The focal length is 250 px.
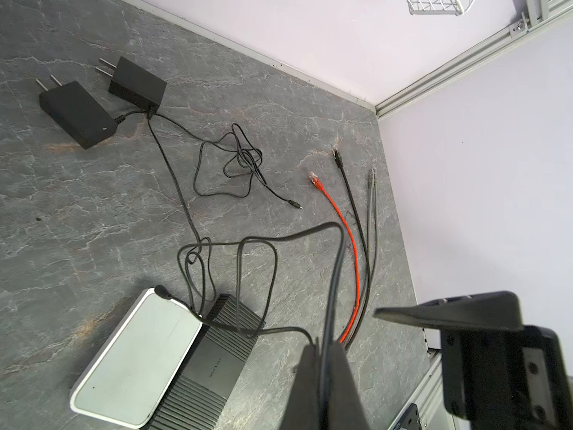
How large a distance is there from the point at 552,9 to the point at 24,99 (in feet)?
2.91

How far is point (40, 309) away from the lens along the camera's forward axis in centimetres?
25.3

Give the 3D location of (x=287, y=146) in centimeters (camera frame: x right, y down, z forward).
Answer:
(0.5, -12.1, 48.1)

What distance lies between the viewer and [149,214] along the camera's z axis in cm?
31.9

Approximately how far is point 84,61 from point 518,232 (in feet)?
2.78

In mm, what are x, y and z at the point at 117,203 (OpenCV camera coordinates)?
(-181, -12, 303)

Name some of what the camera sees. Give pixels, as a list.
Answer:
- black cable (335, 278)

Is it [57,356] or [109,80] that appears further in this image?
[109,80]

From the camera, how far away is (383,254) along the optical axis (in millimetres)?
618

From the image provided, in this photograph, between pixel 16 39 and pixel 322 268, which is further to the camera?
pixel 322 268

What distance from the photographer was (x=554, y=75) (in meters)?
0.49

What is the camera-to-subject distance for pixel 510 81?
546 millimetres

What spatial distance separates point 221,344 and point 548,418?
11.50 inches

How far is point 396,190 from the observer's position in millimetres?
776

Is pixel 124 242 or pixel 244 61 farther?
pixel 244 61

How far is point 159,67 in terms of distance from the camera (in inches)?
14.28

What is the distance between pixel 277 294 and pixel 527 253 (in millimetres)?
611

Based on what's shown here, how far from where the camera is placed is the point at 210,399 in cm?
29.6
